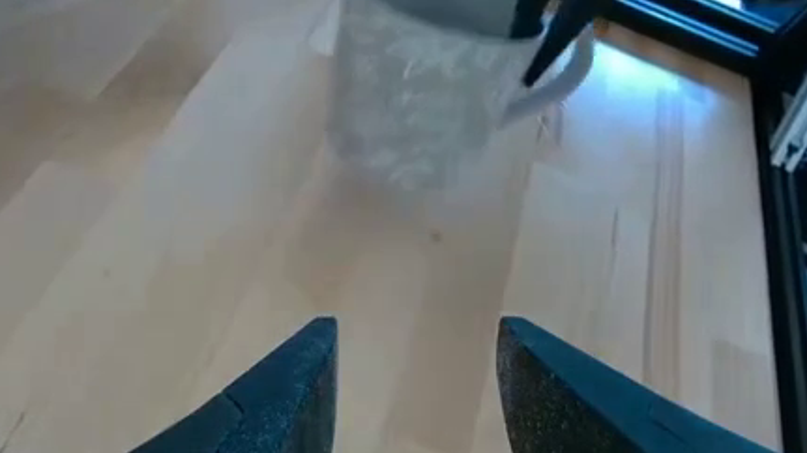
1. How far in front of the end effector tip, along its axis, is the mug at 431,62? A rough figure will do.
That'd be 21 centimeters.
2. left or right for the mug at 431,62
Confirmed: right.
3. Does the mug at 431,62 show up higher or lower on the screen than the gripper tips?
The mug at 431,62 is higher in the picture.
